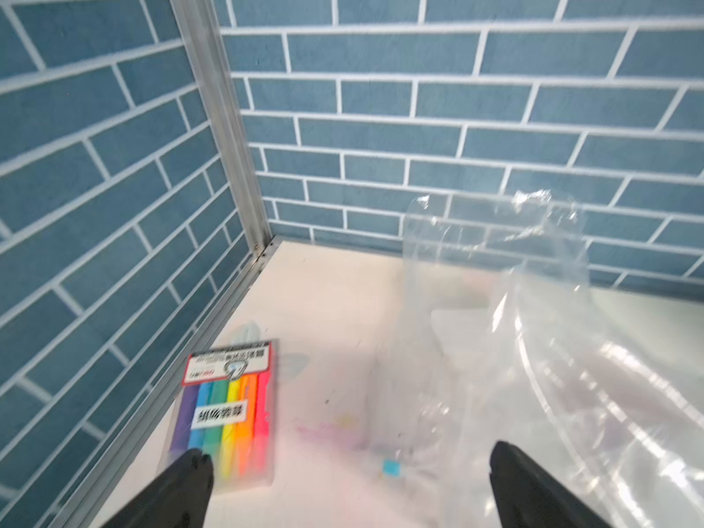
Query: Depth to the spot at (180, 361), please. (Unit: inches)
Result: about 13.5 in
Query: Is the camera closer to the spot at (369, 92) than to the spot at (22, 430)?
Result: nope
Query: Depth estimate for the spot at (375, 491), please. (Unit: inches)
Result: about 9.3 in
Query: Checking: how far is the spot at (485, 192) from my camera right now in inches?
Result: about 14.8 in
